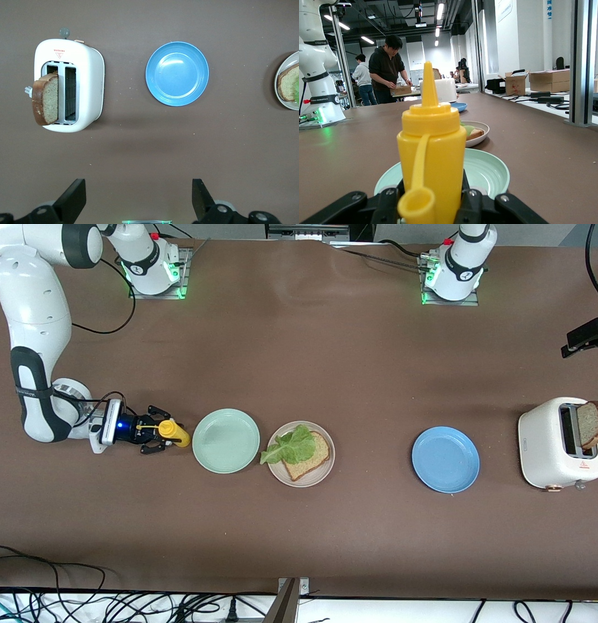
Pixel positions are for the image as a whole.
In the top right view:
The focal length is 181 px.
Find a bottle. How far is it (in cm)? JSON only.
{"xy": [432, 163], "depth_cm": 9.5}
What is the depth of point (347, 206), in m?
0.101
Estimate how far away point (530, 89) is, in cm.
150.8
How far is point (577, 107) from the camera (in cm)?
48.7
